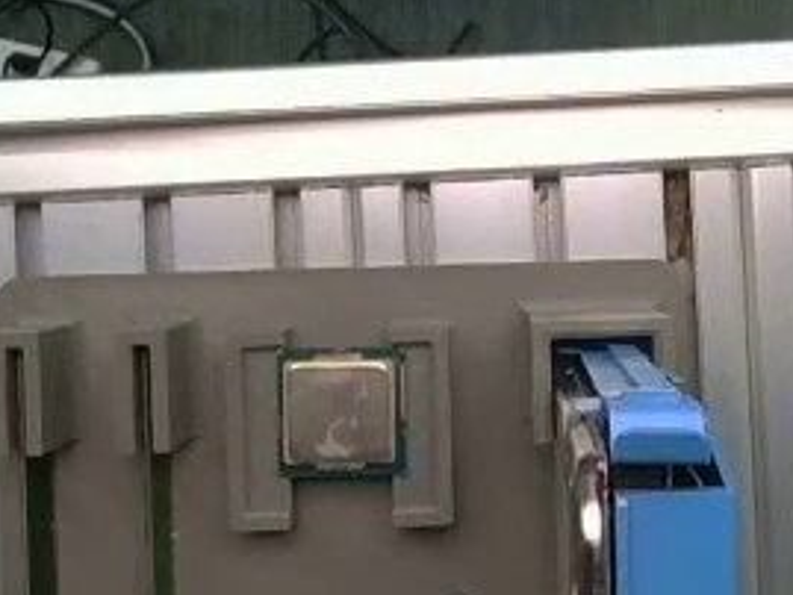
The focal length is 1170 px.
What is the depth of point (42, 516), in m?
0.339
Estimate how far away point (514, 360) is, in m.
0.348
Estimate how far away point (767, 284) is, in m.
0.358
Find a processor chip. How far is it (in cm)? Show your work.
Position in the image: (340, 396)
Edges: (340, 351), (340, 475)
Apparent size = 475 - 351 = 124 px
Actual size ≈ 3.6 cm
Distance = focal length · actual size / apparent size = 1170 · 3.6 / 124 = 34.0 cm
